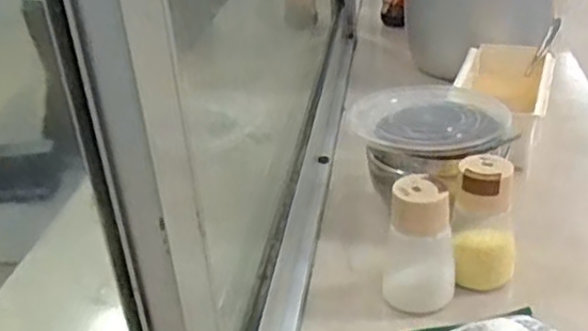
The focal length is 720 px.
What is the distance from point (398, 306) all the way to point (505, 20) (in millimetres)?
575

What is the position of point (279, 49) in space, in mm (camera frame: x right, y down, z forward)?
(-26, -220, 1406)

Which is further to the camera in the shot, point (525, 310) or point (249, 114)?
point (249, 114)

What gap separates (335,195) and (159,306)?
1.566 ft

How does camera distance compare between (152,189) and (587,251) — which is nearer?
(152,189)

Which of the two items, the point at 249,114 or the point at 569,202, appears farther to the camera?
the point at 249,114

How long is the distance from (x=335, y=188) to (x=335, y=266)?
0.14 meters

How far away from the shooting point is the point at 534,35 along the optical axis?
1.05 m

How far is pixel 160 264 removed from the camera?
0.31 meters

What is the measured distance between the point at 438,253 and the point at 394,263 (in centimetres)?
4.6

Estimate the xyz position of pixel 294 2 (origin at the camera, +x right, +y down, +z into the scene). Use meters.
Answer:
(0.002, -0.299, 1.364)

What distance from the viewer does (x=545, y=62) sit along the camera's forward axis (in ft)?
2.99

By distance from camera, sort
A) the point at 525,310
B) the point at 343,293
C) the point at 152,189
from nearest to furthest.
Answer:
the point at 152,189, the point at 525,310, the point at 343,293

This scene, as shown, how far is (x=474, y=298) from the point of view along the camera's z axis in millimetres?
601

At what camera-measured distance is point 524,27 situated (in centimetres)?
103.5

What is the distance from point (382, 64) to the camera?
1177 mm

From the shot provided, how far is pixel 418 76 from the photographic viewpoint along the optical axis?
109.1 centimetres

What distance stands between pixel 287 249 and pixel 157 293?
38.6cm

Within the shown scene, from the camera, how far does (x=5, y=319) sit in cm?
61.0

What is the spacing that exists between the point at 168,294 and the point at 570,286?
1.414 ft

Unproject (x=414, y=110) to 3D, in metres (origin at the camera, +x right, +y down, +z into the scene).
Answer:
(0.128, -0.058, 0.763)

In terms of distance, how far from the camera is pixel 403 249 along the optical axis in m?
0.66

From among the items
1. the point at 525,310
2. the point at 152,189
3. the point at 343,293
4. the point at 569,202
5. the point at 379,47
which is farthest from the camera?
the point at 379,47
